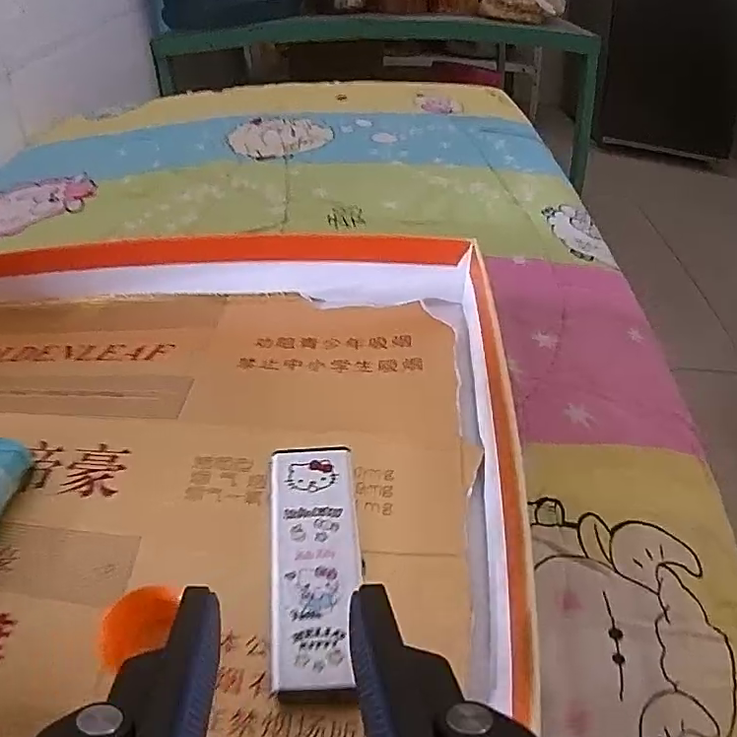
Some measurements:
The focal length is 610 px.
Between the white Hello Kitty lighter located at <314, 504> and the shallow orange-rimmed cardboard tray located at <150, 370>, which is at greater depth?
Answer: I think the shallow orange-rimmed cardboard tray.
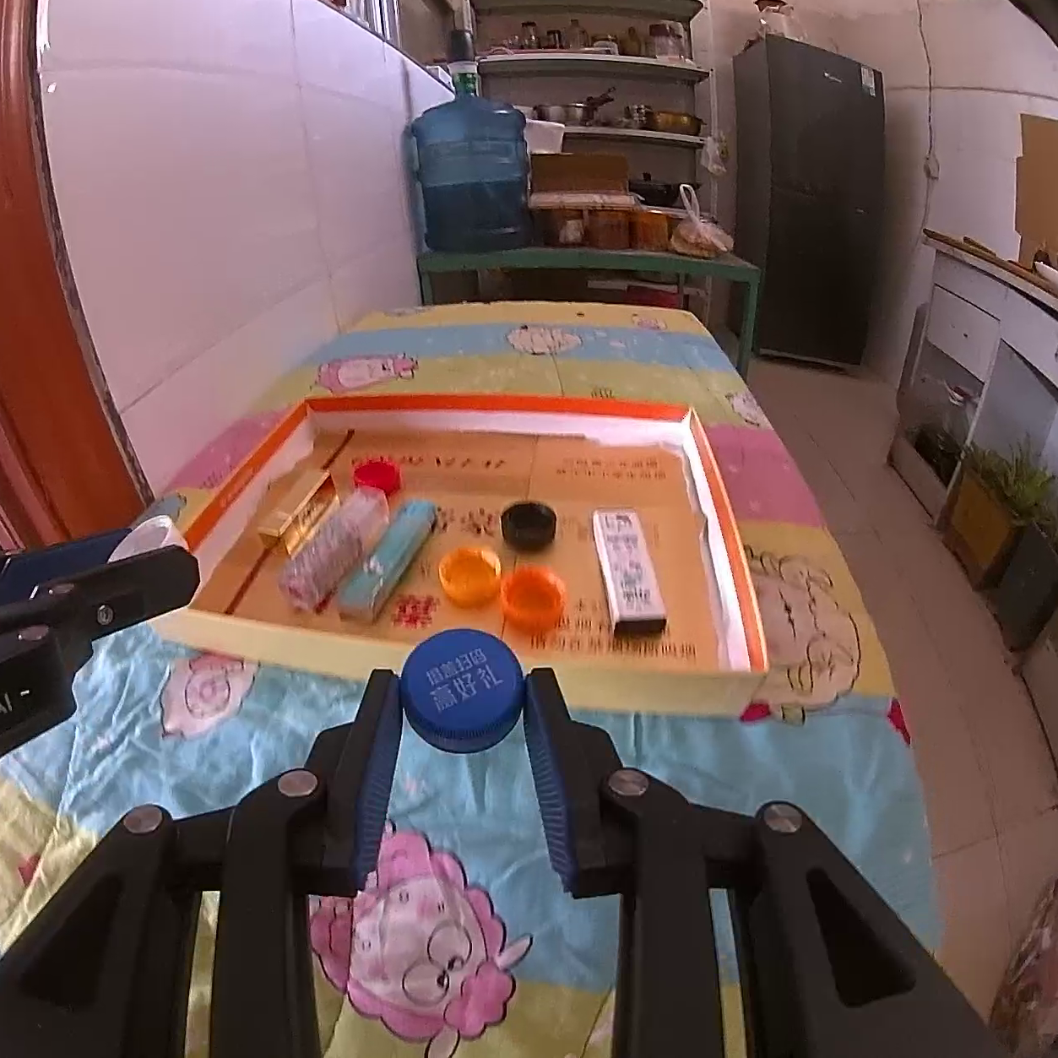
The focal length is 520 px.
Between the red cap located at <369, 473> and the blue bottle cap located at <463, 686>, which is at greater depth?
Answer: I think the red cap.
